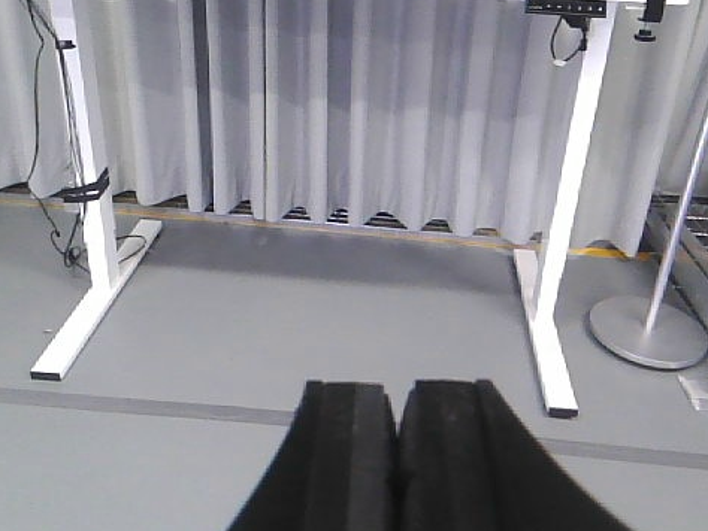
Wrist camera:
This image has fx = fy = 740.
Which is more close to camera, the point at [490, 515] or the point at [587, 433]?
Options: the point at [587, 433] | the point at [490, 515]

the point at [490, 515]

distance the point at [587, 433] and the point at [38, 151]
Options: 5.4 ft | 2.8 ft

5.4 ft

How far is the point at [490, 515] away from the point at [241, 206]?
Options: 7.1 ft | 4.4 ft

7.1 ft

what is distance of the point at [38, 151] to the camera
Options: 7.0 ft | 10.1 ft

7.0 ft

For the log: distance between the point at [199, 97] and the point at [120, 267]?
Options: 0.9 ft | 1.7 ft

1.7 ft

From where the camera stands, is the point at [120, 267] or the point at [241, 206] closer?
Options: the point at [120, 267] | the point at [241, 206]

the point at [120, 267]

